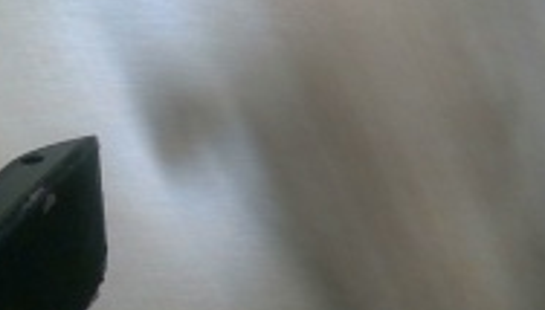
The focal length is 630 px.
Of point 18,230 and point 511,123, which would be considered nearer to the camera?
point 18,230

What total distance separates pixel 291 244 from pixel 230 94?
0.033 meters

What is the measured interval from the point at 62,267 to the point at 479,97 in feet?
0.261

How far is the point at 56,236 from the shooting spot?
0.081 m

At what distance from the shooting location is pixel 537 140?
4.69 inches

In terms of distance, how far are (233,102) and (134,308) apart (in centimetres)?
5.1

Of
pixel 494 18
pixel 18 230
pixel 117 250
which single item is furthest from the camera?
pixel 117 250

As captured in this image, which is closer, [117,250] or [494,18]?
[494,18]

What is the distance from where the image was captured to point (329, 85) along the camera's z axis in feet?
0.394

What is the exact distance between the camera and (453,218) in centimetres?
12.5

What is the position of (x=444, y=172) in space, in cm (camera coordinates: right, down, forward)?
(3.4, 0.3, 12.3)

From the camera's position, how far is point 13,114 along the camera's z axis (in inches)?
5.02

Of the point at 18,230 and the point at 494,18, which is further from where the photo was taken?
the point at 494,18

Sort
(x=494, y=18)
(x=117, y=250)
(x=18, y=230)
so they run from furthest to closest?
(x=117, y=250) → (x=494, y=18) → (x=18, y=230)

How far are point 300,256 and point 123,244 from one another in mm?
37

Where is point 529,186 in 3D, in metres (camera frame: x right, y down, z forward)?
(0.050, 0.006, 0.122)

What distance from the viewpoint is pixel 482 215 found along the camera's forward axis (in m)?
0.124

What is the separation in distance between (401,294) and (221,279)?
0.123ft

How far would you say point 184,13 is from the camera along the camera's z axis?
119 mm

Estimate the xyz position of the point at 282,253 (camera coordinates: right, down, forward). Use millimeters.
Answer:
(2, 20, 131)

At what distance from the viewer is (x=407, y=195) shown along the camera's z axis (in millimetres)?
125

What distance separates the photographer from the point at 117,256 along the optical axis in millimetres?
134
